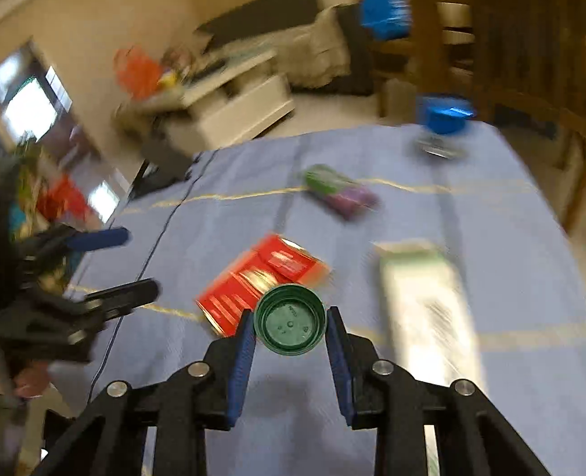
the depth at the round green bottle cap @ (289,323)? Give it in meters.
0.113 m
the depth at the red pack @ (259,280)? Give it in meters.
0.216 m
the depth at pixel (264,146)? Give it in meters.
0.396 m
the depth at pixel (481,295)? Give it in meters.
0.167 m
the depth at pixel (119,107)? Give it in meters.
2.171 m
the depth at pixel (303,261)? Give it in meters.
0.218 m
